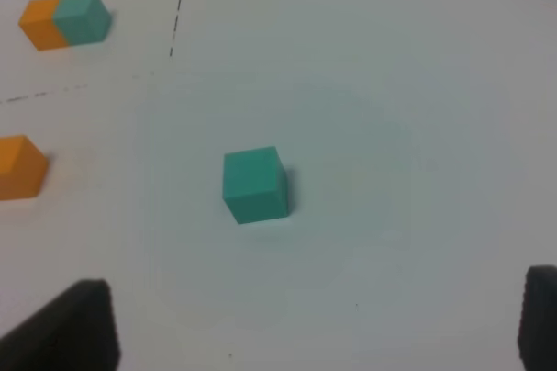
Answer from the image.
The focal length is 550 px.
1. Explaining to a person looking back at the camera: is the teal cube seen at 255,185 on their left or right relative to the orange cube seen at 18,167?
left
2. If the orange cube seen at 18,167 is handed over to where the teal cube seen at 255,185 sits, which way does it travel in the image, left or right?
right
